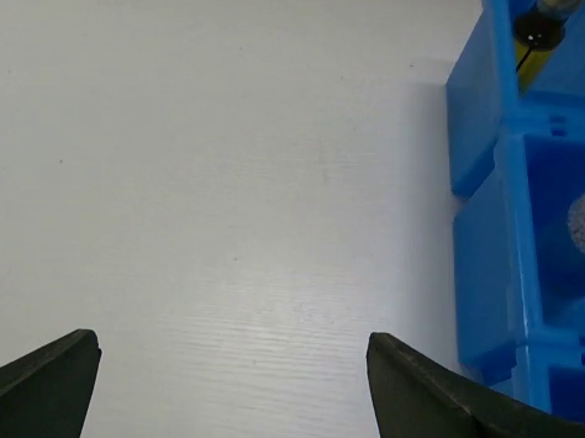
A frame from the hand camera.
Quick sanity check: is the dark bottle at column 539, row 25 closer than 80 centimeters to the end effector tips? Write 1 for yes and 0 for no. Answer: 1
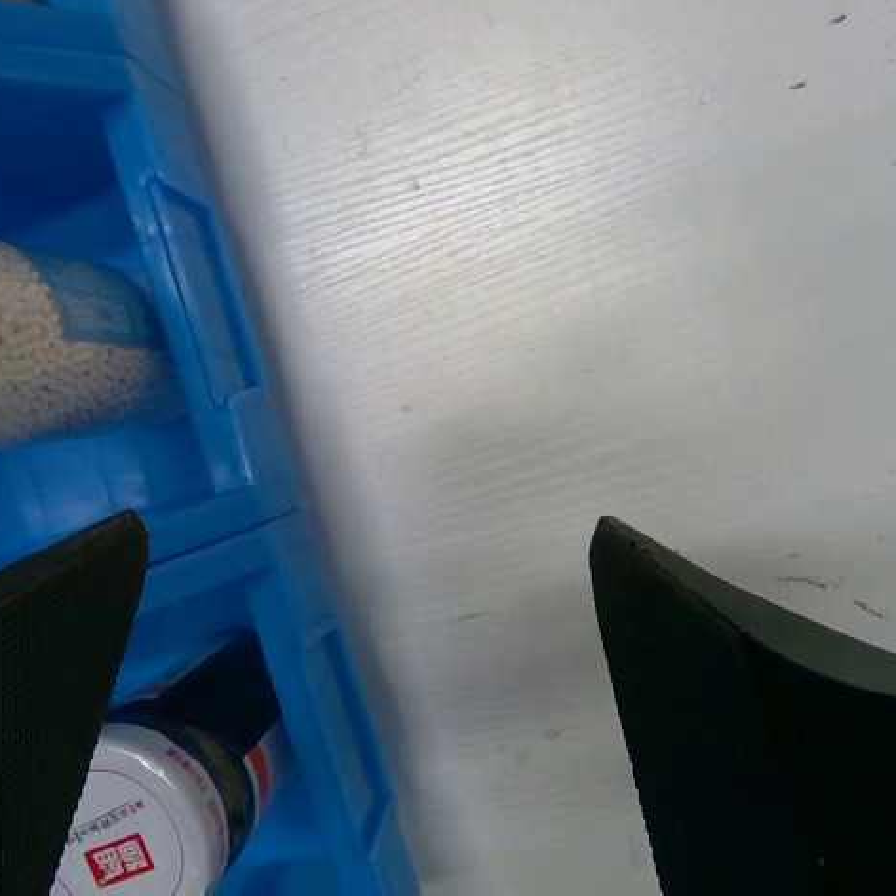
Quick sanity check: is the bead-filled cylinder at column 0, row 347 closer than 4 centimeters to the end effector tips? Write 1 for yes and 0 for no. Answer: 0
